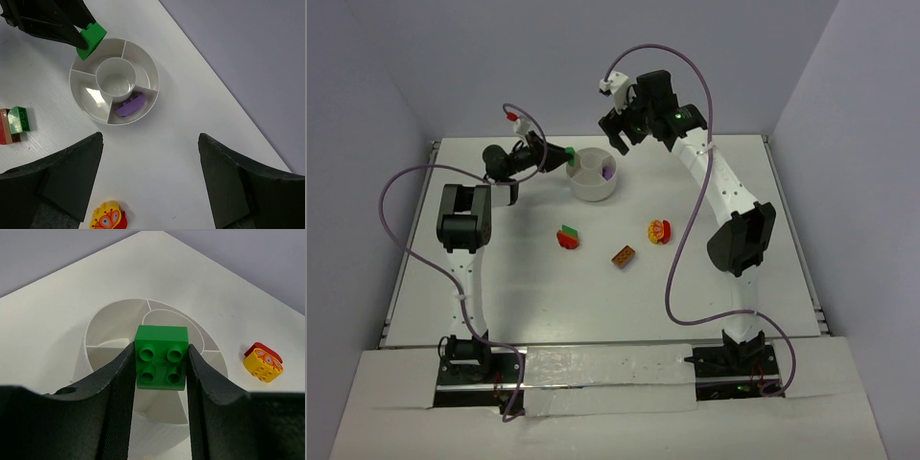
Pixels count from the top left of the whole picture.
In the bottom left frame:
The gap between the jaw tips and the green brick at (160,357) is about 1.5 cm.
